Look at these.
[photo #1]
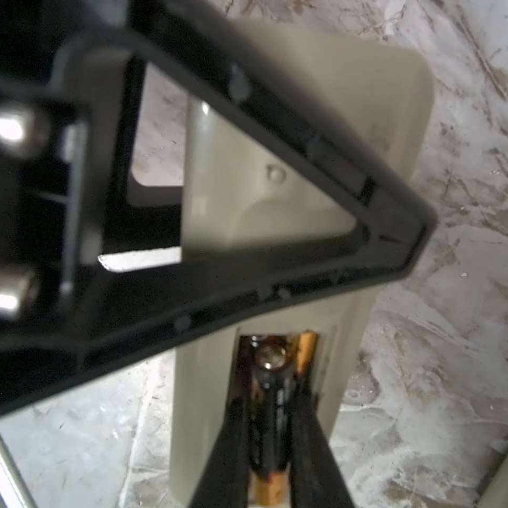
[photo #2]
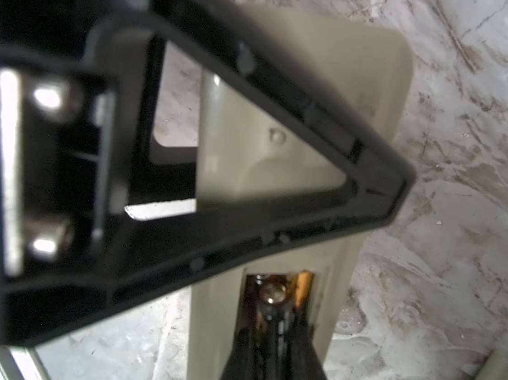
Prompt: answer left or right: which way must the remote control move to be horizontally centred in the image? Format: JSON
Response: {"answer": "left"}

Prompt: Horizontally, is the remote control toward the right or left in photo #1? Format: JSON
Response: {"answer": "right"}

